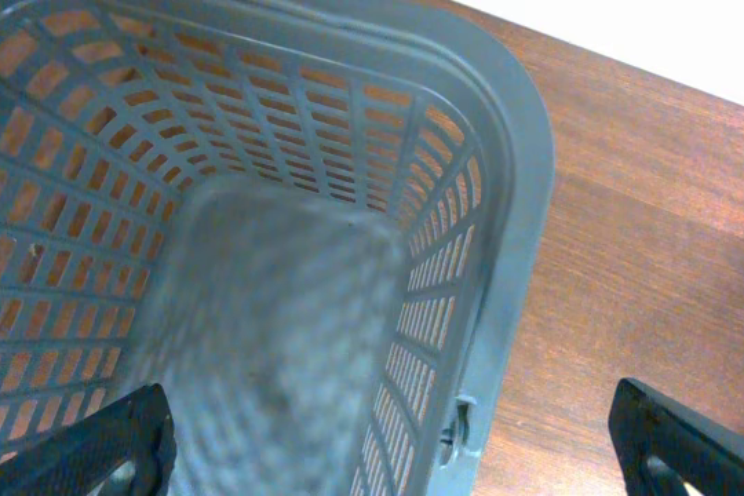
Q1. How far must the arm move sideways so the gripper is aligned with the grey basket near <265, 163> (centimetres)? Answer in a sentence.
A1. The off-center distance of the grey basket near <265, 163> from the gripper centerline is 11.2 cm to the left.

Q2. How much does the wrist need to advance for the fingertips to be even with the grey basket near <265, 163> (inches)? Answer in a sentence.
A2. Only counting the approach direction, the grey basket near <265, 163> is forward of the fingertip plane by 12.2 in.

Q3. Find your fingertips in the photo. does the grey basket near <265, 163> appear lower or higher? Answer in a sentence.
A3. The grey basket near <265, 163> is higher in the photo.

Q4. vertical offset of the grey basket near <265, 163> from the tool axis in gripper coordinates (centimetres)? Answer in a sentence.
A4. The up/down offset of the grey basket near <265, 163> from the tool axis, in the gripper's own frame, is 3.1 cm down.

